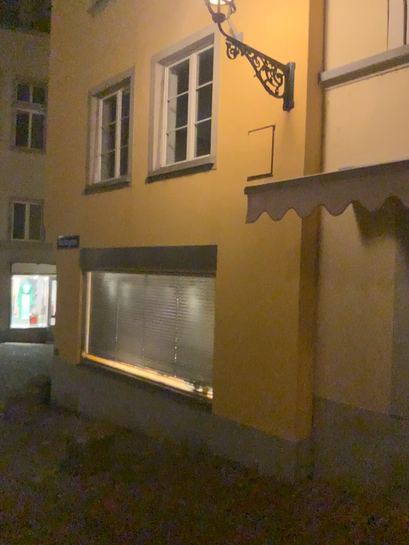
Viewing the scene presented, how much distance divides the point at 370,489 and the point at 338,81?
11.8ft

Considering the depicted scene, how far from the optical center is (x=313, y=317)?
4312 millimetres

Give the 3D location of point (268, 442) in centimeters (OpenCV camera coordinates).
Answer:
(63, 172, 447)

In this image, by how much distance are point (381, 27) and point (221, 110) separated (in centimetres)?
169

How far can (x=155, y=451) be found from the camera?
487cm

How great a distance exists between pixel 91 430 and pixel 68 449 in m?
0.28

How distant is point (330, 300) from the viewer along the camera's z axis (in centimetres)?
423

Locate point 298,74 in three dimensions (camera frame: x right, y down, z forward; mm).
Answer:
(906, -1841, 4383)

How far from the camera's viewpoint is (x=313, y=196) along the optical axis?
101 inches

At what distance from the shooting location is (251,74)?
4.68m

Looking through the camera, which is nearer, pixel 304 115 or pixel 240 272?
pixel 304 115

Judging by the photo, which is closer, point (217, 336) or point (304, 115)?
point (304, 115)

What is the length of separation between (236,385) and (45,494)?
2037 mm

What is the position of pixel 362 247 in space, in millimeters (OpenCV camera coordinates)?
(1398, -173, 4035)

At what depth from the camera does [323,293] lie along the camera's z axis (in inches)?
168

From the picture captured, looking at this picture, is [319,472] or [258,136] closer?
[319,472]

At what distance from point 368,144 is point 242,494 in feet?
10.7

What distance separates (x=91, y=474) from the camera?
4.44 m

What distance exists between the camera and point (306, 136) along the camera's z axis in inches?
170

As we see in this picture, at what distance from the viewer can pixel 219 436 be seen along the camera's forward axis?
16.1 ft

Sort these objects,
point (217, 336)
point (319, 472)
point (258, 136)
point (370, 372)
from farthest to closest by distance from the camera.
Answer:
point (217, 336), point (258, 136), point (319, 472), point (370, 372)

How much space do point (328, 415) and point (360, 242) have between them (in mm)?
1612

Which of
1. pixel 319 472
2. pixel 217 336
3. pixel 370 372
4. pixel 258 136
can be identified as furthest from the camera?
pixel 217 336
